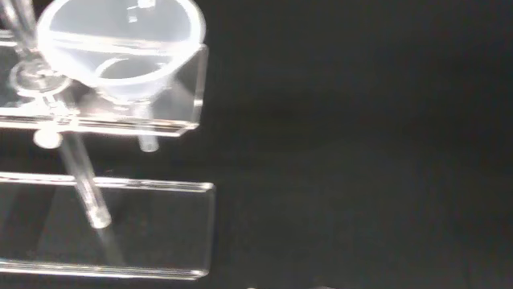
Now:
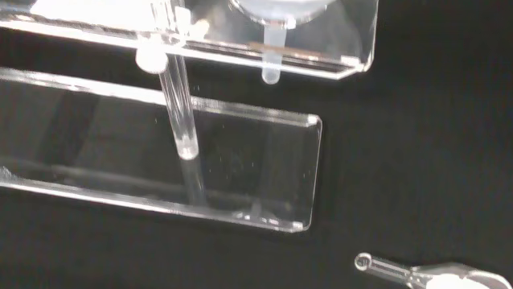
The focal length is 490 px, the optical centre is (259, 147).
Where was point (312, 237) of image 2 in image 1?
[211, 281]
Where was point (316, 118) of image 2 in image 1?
[211, 185]
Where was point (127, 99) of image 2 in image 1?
[48, 185]
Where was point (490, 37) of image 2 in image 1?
[349, 110]
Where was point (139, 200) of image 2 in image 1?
[58, 267]
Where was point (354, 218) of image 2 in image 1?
[245, 262]
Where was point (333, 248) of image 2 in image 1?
[227, 288]
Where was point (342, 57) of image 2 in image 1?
[179, 121]
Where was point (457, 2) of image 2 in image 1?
[322, 86]
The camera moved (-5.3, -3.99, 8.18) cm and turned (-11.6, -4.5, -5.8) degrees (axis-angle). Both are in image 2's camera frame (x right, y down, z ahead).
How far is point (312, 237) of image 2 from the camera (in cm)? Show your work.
Same point in image 1: (211, 281)
Lens distortion: small
With the camera's turn undone = (211, 281) rotated by (11.6, 4.5, 5.8) degrees = (243, 175)
Parallax in x = 243 - 312 = -69 px
Pixels from centre = 243 - 259 = -16 px
Depth = (focal length × move right - pixels from centre × move ahead) / parallax = (490 × (-5.3) - (-16) × 8.18) / (-69) = (-2597 - (-130.88)) / (-69) = -2466.12 / (-69) = 35.7 cm
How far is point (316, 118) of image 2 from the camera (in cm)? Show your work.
Same point in image 1: (211, 185)
Lens distortion: small
With the camera's turn undone = (211, 185) rotated by (11.6, 4.5, 5.8) degrees = (251, 82)
Parallax in x = 251 - 316 = -65 px
Pixels from centre = 251 - 259 = -8 px
Depth = (focal length × move right - pixels from centre × move ahead) / parallax = (490 × (-5.3) - (-8) × 8.18) / (-65) = (-2597 - (-65.44)) / (-65) = -2531.56 / (-65) = 38.9 cm
